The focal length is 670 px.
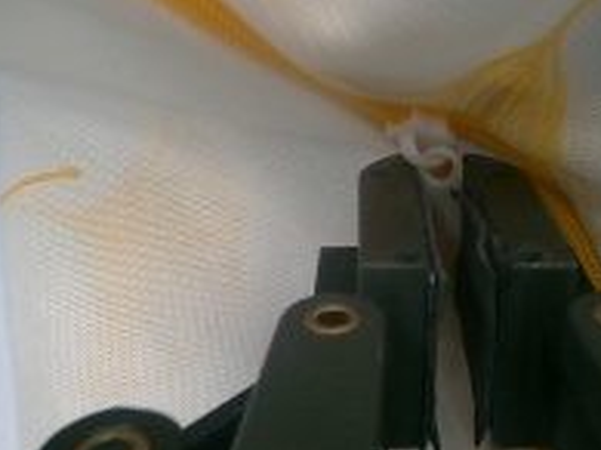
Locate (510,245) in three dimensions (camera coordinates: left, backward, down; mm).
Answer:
(-24, -74, 2)

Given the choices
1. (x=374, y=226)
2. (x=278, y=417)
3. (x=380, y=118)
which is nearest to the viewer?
(x=278, y=417)

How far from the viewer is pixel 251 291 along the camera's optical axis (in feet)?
0.356

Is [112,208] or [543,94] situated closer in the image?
[543,94]

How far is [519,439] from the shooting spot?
0.077m

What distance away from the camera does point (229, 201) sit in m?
0.112

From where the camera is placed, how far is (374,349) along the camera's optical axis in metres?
0.065

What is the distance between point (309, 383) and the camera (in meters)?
0.062

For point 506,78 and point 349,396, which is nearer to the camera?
point 349,396

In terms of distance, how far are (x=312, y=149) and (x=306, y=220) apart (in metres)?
0.012

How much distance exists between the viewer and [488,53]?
3.33 inches

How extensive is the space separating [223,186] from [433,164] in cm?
3.6

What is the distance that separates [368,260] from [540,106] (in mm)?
35

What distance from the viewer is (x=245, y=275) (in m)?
0.109

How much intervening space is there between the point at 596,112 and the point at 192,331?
0.227ft

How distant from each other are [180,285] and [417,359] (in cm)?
4.8

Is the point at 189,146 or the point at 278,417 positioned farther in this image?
the point at 189,146

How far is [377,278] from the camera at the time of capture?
7.3 centimetres

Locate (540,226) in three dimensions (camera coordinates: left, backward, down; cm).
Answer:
(-2.9, -7.7, 0.0)

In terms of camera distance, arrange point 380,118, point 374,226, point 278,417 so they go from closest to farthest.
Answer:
point 278,417 < point 374,226 < point 380,118

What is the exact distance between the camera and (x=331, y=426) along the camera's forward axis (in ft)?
0.190

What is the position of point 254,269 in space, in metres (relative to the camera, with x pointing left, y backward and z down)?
(0.007, -0.109, 0.007)
